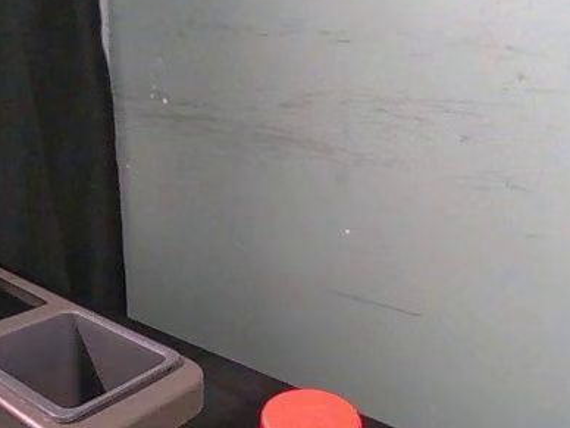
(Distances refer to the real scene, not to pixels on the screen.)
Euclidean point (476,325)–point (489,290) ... 50 millimetres.
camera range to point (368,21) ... 690 millimetres.
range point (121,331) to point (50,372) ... 37 millimetres.
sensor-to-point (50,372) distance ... 227 millimetres.
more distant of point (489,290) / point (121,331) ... Point (489,290).
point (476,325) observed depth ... 704 millimetres.
